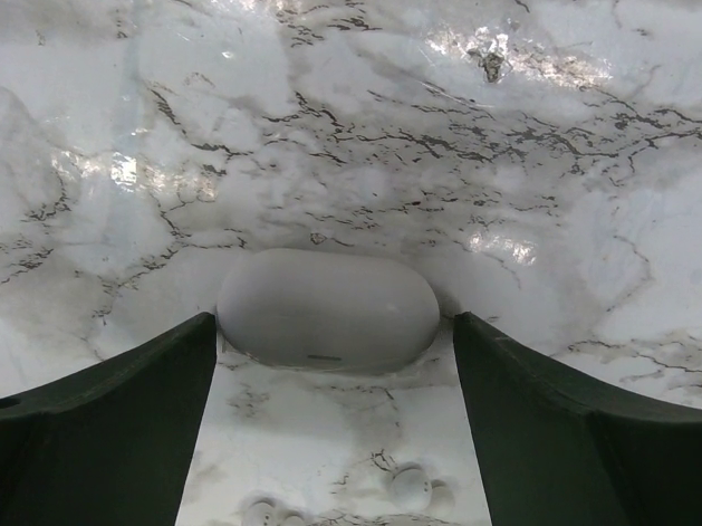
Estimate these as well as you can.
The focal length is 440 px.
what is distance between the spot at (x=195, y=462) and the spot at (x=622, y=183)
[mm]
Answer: 190 millimeters.
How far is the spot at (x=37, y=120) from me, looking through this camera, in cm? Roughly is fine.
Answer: 13 centimeters.
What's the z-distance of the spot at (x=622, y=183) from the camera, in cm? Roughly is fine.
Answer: 13 centimeters.
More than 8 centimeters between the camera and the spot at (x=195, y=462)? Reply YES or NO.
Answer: YES.
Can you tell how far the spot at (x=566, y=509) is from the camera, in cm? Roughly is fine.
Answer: 7 centimeters.
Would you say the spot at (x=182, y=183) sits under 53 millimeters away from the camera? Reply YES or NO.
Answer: NO.
